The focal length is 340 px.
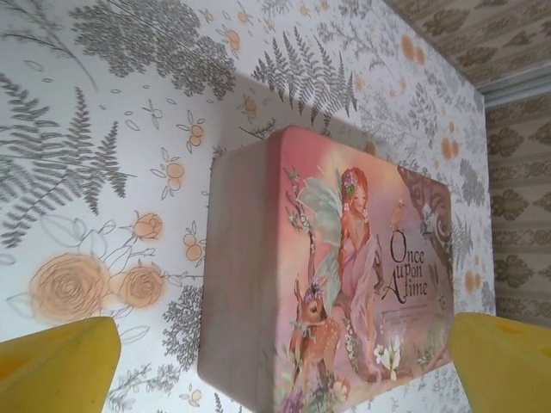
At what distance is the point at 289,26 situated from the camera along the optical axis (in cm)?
33.6

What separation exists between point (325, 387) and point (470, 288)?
499 mm

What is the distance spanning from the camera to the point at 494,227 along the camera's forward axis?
732 mm

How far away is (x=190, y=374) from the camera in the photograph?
0.237m

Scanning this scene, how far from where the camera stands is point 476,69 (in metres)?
0.696

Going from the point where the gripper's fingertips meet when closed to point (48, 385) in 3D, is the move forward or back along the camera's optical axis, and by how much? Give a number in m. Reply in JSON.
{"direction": "back", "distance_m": 0.026}

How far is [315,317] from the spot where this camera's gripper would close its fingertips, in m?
0.115

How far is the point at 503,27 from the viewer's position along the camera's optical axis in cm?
56.8

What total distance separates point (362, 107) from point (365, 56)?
0.072 metres

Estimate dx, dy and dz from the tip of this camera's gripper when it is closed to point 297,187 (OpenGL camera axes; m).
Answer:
(0.010, 0.046, -0.108)

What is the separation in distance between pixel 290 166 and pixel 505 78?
2.488 ft

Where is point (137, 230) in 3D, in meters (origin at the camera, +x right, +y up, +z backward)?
(-0.093, -0.015, -0.221)

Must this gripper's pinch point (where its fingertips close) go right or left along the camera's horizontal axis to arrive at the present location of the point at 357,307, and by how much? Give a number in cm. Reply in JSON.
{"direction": "right", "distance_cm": 5.4}

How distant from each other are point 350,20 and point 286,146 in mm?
299

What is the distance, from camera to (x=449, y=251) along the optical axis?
342 millimetres

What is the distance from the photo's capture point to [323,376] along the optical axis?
203 millimetres

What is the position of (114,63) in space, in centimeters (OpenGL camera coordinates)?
(-10.8, 9.5, -22.0)

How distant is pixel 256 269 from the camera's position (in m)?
0.202

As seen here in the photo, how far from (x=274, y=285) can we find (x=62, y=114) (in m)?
0.161

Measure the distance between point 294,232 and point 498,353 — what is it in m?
0.130

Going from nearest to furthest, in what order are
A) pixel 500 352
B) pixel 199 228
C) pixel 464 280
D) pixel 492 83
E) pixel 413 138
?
pixel 500 352 < pixel 199 228 < pixel 413 138 < pixel 464 280 < pixel 492 83

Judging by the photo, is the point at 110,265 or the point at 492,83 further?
the point at 492,83

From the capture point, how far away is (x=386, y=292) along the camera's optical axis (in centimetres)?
26.0

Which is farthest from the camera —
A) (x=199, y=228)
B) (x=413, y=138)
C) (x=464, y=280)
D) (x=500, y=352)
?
(x=464, y=280)

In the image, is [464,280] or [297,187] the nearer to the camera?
[297,187]

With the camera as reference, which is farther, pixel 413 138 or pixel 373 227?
pixel 413 138

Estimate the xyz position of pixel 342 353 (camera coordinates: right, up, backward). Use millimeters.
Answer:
(42, -95, -218)
